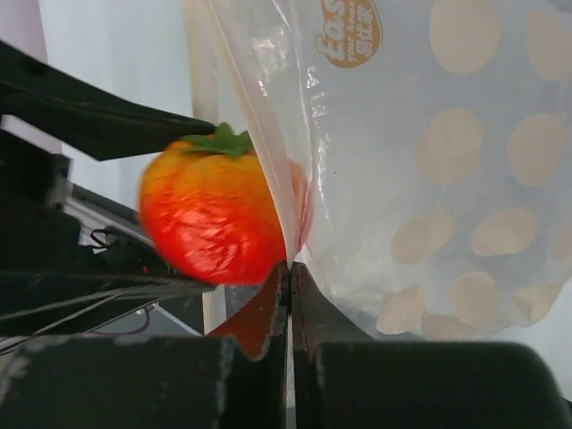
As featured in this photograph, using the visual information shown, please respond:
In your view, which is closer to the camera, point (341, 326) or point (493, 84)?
point (341, 326)

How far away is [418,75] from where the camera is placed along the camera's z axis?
264mm

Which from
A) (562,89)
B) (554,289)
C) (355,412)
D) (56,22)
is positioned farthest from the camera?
(56,22)

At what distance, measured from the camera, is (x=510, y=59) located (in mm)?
255

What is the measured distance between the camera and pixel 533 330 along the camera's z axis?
301 millimetres

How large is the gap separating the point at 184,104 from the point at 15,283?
15.55 inches

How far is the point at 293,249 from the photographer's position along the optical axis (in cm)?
14.1

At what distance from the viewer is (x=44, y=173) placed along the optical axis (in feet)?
0.640

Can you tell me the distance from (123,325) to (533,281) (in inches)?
28.65

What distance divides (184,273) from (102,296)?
0.040 metres

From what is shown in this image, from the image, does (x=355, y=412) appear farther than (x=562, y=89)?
No

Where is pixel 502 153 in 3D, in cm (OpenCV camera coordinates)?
(15.6, -4.4, 27.4)

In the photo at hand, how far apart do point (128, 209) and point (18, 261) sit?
22.34 inches

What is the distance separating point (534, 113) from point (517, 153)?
2.8cm

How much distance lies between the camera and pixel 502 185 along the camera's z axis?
11.04 inches

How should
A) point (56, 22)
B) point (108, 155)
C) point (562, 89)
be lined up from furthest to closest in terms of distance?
point (56, 22) → point (562, 89) → point (108, 155)

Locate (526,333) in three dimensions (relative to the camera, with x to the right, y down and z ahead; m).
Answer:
(0.196, 0.097, 0.304)

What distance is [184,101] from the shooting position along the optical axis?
1.636 feet

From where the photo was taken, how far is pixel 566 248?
0.275 metres

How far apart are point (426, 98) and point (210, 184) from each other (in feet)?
0.597

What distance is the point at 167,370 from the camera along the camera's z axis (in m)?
0.034

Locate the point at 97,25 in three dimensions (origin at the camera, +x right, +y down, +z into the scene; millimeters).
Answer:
(-285, -284, 584)

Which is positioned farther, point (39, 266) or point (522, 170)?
point (522, 170)
